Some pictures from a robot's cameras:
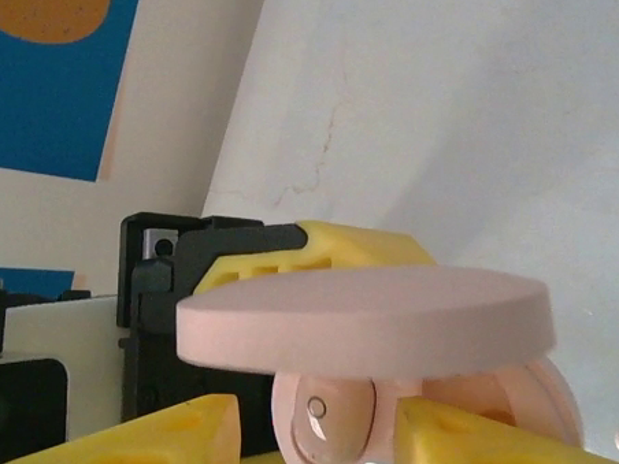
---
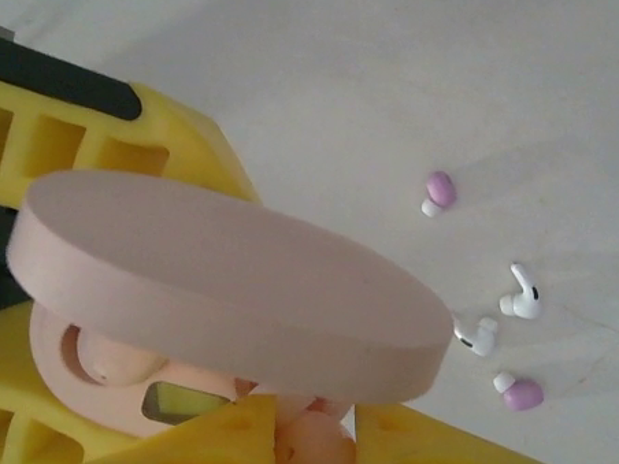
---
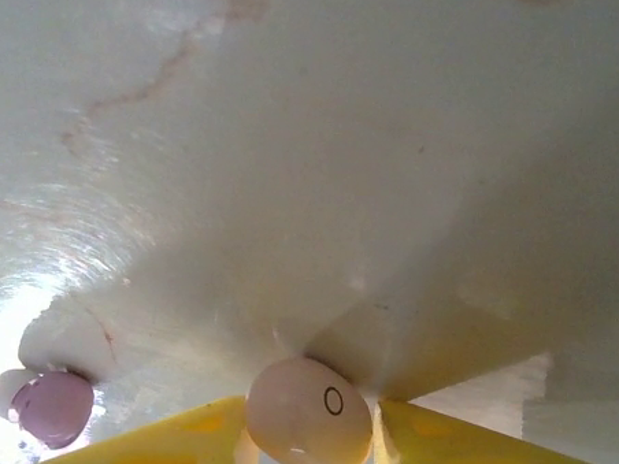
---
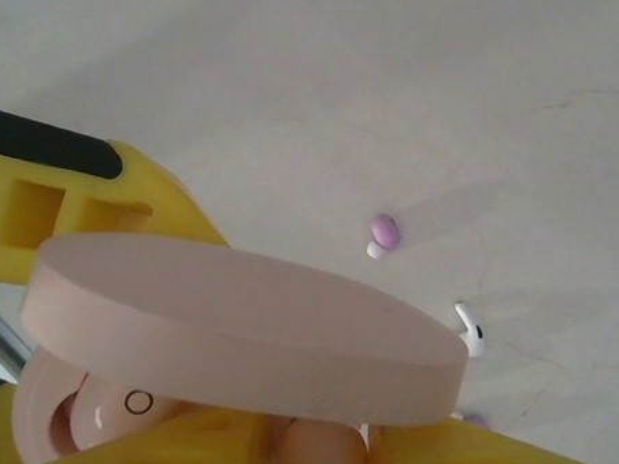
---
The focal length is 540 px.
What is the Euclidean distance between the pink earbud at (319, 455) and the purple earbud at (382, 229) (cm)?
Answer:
24.9
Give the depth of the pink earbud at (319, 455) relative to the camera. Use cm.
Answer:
8.3
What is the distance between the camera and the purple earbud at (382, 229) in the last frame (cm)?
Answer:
32.6
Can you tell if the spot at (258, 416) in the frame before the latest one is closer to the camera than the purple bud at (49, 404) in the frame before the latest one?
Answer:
Yes.
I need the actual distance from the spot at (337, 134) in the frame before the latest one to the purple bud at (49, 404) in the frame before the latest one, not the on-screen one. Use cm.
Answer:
9.8
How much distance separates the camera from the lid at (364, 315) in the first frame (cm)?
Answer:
6.2
